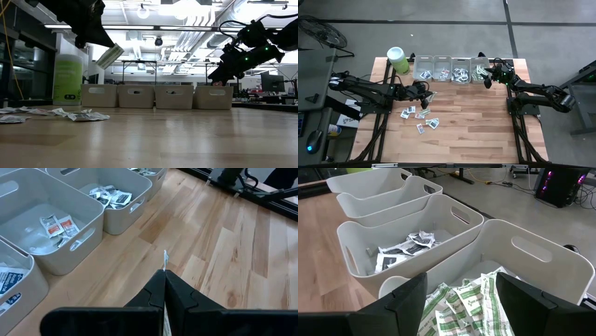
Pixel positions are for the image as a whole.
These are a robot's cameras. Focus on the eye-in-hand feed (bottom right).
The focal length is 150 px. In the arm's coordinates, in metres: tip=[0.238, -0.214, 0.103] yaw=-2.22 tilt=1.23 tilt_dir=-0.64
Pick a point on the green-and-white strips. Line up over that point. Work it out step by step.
Green-and-white strips: pixel (470, 301)
Where the gripper would land: (463, 319)
Error right in the picture ≈ 0.009 m
Error up in the picture ≈ 0.018 m
Picture right, in the arm's axes = (cos(yaw), sin(yaw)) = (cos(-2.22), sin(-2.22)) = (-0.605, -0.797)
Picture up, in the arm's axes = (-sin(yaw), cos(yaw)) = (0.797, -0.605)
Move = error right * picture right + error up * picture up = 0.009 * (-0.605, -0.797) + 0.018 * (0.797, -0.605) = (0.009, -0.018) m
New position = tip + move = (0.238, -0.214) + (0.009, -0.018) = (0.247, -0.232) m
Distance to move = sqrt(0.009^2 + (-0.018)^2) = 0.02012 m
Lined up before the move (within 0.02 m)? 0.02012 >= 0.02, so no
